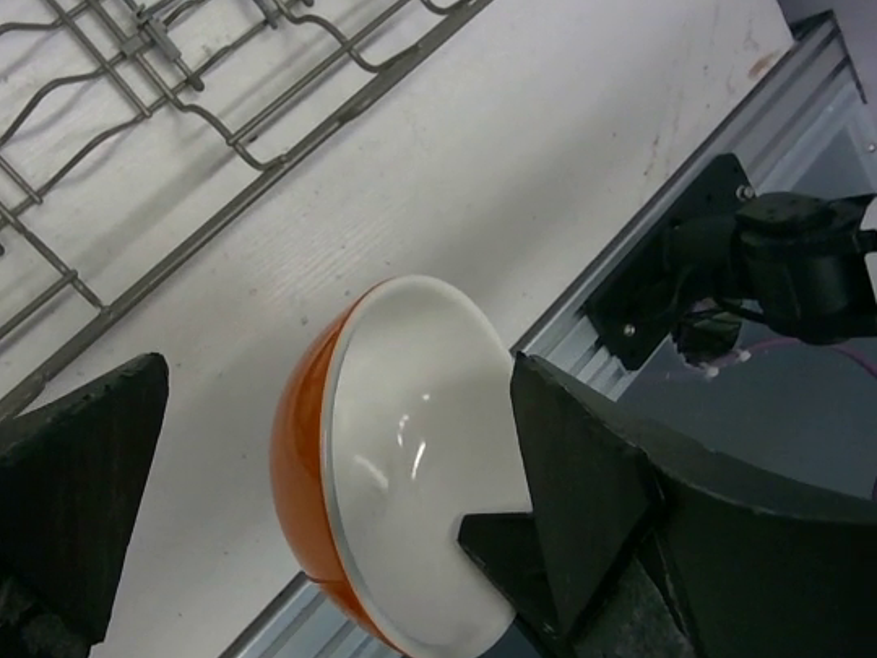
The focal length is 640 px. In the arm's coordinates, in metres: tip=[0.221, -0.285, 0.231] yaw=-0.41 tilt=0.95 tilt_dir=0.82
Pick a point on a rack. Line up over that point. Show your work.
Rack: pixel (106, 17)
Going straight down, the gripper lands at: (175, 347)
Gap right in the image ≈ -0.038 m
Gap up in the image ≈ 0.169 m
Image right, in the arm's axes = (cos(yaw), sin(yaw)) = (cos(-0.41), sin(-0.41)) = (0.917, -0.399)
Image up, in the arm's axes = (-sin(yaw), cos(yaw)) = (0.399, 0.917)
Move = gap right × image right + gap up × image up = -0.038 × (0.917, -0.399) + 0.169 × (0.399, 0.917) = (0.033, 0.170) m
New position = tip + move = (0.221, -0.285) + (0.033, 0.170) = (0.254, -0.115) m
Distance to move = √(0.033² + 0.170²) = 0.173 m
Lined up before the move (within 0.02 m)? 0.173 ≥ 0.02, so no
